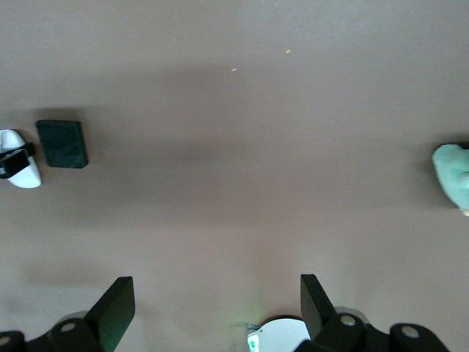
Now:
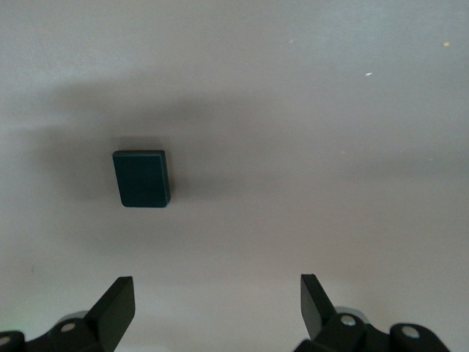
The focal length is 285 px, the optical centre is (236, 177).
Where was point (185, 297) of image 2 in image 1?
[109, 243]
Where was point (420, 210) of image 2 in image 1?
[282, 177]
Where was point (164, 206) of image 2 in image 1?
[83, 167]
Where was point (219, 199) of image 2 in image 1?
[128, 162]
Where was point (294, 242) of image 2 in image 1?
[190, 199]
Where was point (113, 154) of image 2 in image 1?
[36, 122]
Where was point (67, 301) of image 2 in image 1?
[9, 247]
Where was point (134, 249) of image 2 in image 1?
[63, 203]
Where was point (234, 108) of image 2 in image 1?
[133, 89]
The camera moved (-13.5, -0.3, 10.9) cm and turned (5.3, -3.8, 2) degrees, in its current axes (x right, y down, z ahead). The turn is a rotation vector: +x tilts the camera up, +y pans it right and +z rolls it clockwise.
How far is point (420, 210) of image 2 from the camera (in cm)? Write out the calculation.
Same point in image 1: (282, 177)
Lens distortion: small
Without the rotation = (282, 177) rotated by (-5.3, 3.8, -2) degrees = (302, 202)
Parallax in x = 302 − 420 = -118 px
Pixels from centre = 302 − 236 = 66 px
Depth = (focal length × move right − pixels from centre × move ahead) / parallax = (285 × (-13.5) − 66 × 10.9) / (-118) = (-3847.5 − 719.4) / (-118) = -4566.9 / (-118) = 38.7 cm
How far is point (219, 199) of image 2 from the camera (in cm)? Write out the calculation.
Same point in image 1: (128, 162)
Lens distortion: small
Without the rotation = (128, 162) rotated by (-5.3, 3.8, -2) degrees = (149, 192)
Parallax in x = 149 − 219 = -70 px
Pixels from centre = 149 − 236 = -87 px
Depth = (focal length × move right − pixels from centre × move ahead) / parallax = (285 × (-13.5) − (-87) × 10.9) / (-70) = (-3847.5 − (-948.3)) / (-70) = -2899.2 / (-70) = 41.4 cm
